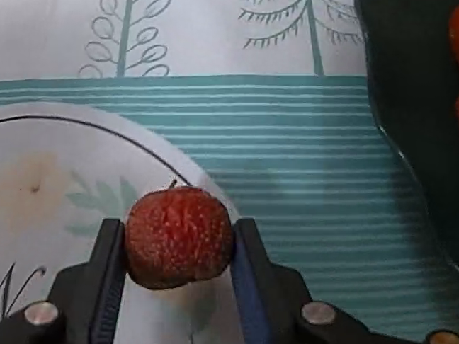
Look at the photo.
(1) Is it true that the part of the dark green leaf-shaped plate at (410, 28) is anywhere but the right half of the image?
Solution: No.
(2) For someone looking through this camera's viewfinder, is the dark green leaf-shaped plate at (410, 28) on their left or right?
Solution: Right.
